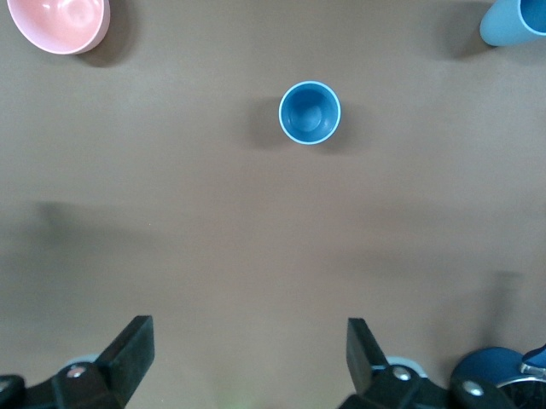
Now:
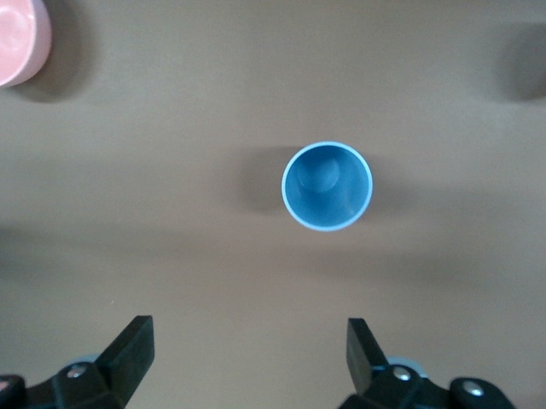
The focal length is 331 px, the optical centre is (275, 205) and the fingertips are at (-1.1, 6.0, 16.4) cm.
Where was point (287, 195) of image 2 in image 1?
[282, 121]
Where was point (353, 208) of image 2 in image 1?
[329, 130]
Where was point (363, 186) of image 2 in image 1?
[335, 112]
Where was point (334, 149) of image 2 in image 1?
[316, 92]
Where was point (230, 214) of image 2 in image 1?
[241, 149]
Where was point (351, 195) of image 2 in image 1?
[328, 125]
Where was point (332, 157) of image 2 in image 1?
[315, 103]
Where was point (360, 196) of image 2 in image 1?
[334, 119]
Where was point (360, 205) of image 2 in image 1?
[333, 127]
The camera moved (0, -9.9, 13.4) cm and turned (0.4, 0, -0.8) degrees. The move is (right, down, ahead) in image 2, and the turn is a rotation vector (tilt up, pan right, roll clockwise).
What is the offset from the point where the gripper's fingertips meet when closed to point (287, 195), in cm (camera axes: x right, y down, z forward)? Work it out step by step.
Same point in image 1: (282, 121)
Lens distortion: small
With the camera's turn undone = (282, 121) rotated by (-0.4, 0, 0.8) degrees = (283, 124)
Shift in y = 124 - 195 = -71 px
Pixels from centre = 124 - 205 = -81 px
Depth = (focal length * move down - pixels from centre * move ahead) / shift = (331 * (-9.9) - (-81) * 13.4) / (-71) = (-3276.9 - (-1085.4)) / (-71) = -2191.5 / (-71) = 30.9 cm
Right of the camera = (x - centre x) * depth / focal length = (287 - 275) * 30.9 / 331 = 1.1 cm
Down from the camera = (y - centre y) * depth / focal length = (195 - 205) * 30.9 / 331 = -0.9 cm
From the fingertips = (right, down, depth) - fingertips = (1.1, -0.9, 30.9) - (-1.1, 6.0, 16.4) = (2.2, -6.9, 14.5) cm
If I closed now, would that point be between the fingertips? no
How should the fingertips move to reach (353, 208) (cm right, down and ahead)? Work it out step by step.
Same point in image 1: (329, 130)
Lens distortion: small
With the camera's turn undone = (329, 130) rotated by (-0.4, 0, 0.8) degrees = (330, 133)
Shift in y = 133 - 208 = -75 px
Pixels from centre = 133 - 205 = -72 px
Depth = (focal length * move down - pixels from centre * move ahead) / shift = (331 * (-9.9) - (-72) * 13.4) / (-75) = (-3276.9 - (-964.8)) / (-75) = -2312.1 / (-75) = 30.8 cm
Right of the camera = (x - centre x) * depth / focal length = (353 - 275) * 30.8 / 331 = 7.3 cm
Down from the camera = (y - centre y) * depth / focal length = (208 - 205) * 30.8 / 331 = 0.3 cm
From the fingertips = (right, down, depth) - fingertips = (7.3, 0.3, 30.8) - (-1.1, 6.0, 16.4) = (8.4, -5.7, 14.4) cm
If I closed now, would that point be between the fingertips? no
